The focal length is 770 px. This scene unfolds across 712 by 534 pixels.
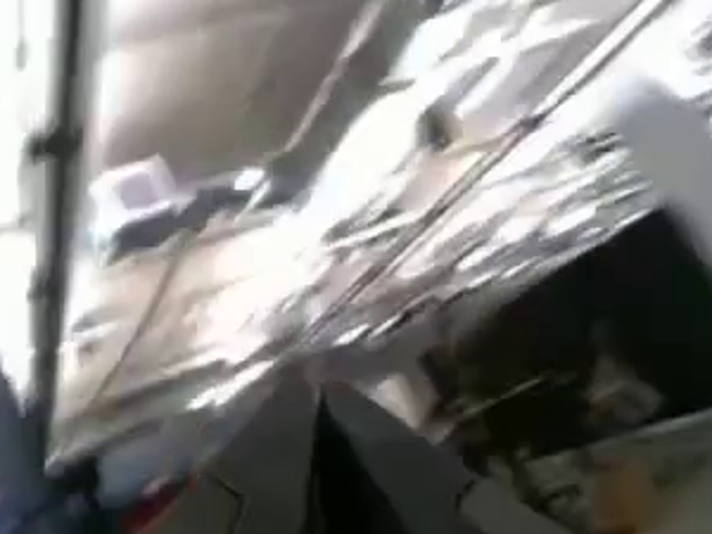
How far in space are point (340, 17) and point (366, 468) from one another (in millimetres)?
2765

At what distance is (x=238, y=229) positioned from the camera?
3393 mm

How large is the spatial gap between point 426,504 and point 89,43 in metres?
2.361

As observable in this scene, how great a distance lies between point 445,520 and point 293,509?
0.043 ft

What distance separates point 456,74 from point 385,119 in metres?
0.342

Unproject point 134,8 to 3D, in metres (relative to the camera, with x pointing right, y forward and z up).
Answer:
(-0.674, 2.256, 0.784)

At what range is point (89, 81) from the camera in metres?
2.278

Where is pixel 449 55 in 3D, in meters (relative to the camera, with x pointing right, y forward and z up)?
(0.356, 3.147, 0.838)

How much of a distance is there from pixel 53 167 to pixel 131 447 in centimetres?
210.1

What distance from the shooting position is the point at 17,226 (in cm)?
266.6

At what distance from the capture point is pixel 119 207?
2.912 meters

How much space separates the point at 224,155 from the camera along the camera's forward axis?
298.1cm

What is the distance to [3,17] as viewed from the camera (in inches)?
78.31

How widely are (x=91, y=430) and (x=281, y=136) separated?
2.042 meters

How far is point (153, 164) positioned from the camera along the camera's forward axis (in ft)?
9.291

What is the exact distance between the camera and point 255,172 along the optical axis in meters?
3.159

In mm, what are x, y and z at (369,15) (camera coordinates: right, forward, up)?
(34, 2742, 883)

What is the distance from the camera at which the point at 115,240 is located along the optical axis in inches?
119.98
